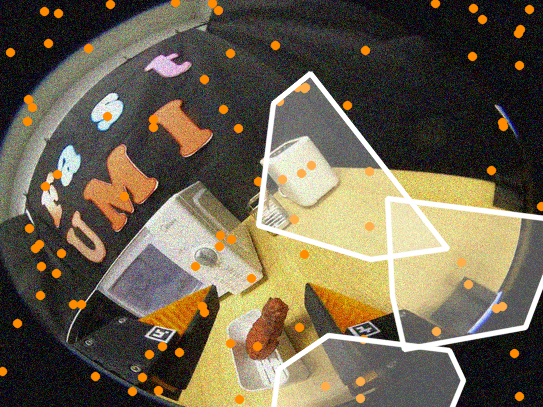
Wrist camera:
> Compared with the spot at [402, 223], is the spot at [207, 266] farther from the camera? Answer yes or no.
yes
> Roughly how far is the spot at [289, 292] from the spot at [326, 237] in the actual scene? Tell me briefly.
About 12.7 cm apart.
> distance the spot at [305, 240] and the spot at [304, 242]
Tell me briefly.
I get 0.5 cm.
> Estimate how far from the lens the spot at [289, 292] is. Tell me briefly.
Approximately 24.8 cm.
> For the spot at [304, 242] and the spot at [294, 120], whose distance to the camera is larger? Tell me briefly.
Looks like the spot at [294, 120].
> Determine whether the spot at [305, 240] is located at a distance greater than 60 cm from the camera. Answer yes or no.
no
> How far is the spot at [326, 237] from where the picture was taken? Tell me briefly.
I'd say 31.0 cm.
